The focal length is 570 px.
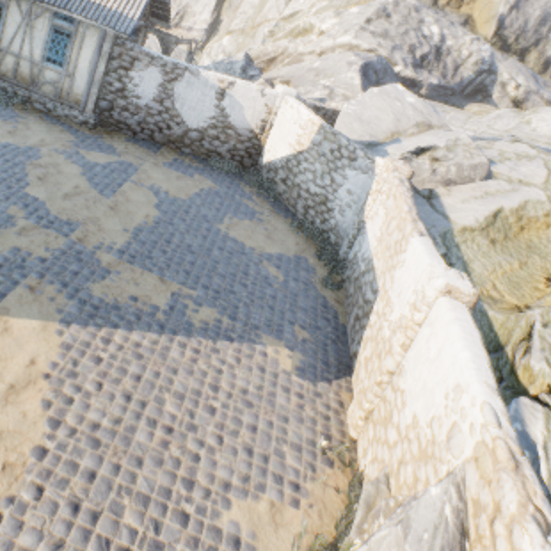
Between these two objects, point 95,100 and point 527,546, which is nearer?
point 527,546

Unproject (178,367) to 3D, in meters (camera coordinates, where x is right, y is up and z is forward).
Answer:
(-1.72, -1.49, 10.12)

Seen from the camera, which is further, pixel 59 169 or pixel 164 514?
pixel 59 169

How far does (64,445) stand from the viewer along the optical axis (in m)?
7.89

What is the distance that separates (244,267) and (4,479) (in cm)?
782

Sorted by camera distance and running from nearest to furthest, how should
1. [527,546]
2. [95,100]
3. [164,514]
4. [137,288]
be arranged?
[527,546] → [164,514] → [137,288] → [95,100]

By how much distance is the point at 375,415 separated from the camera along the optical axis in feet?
33.0

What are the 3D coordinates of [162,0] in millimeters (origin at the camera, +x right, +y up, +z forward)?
(-4140, 10109, 19149)

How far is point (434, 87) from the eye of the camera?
2813 cm

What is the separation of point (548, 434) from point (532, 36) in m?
32.5

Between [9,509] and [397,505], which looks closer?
[9,509]

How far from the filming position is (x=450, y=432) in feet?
24.8

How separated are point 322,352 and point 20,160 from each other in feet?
29.4

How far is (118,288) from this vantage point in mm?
11201

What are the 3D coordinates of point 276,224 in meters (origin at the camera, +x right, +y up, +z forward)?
(-0.05, 1.60, 17.02)

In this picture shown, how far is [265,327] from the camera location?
12234 millimetres

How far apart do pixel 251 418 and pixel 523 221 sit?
9.89 m

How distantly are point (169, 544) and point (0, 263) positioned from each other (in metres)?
5.83

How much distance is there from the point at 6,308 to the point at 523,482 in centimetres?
768

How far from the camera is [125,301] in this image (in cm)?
1097

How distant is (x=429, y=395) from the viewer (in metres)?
8.45

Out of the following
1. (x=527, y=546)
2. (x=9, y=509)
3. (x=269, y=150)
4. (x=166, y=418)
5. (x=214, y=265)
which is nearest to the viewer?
(x=527, y=546)

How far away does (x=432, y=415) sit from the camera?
26.8ft
